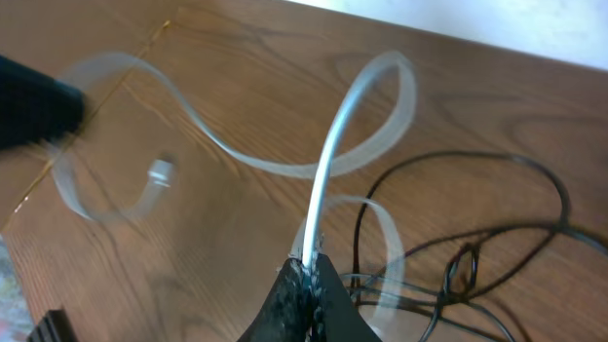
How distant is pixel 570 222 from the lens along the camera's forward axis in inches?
12.84

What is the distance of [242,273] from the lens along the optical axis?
45.1 centimetres

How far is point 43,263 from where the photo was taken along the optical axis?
0.638 meters

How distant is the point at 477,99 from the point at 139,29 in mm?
787

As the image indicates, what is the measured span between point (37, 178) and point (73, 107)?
874 mm

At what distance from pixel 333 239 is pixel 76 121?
344 mm

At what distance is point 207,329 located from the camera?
0.438 meters

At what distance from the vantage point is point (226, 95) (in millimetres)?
614

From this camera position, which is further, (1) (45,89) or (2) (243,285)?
(2) (243,285)

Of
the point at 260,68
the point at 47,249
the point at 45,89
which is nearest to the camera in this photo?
the point at 45,89

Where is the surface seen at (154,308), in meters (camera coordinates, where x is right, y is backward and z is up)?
(-0.233, -0.487, -0.214)

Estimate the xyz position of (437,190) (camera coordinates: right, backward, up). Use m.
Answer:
(0.164, -0.391, -0.024)

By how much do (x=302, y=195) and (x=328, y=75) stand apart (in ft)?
0.697

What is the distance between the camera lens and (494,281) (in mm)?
332

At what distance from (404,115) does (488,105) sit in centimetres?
10.4

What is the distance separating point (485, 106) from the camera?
1.336 feet

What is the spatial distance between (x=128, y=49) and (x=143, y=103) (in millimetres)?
186

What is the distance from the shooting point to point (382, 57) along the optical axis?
502 millimetres

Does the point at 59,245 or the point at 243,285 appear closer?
the point at 243,285

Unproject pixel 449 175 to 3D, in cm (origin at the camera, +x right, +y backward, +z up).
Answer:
(18.0, -39.2, -0.6)

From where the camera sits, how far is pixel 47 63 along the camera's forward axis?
2.253 feet

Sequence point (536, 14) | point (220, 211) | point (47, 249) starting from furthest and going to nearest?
point (47, 249) → point (220, 211) → point (536, 14)

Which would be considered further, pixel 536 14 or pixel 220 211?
pixel 220 211
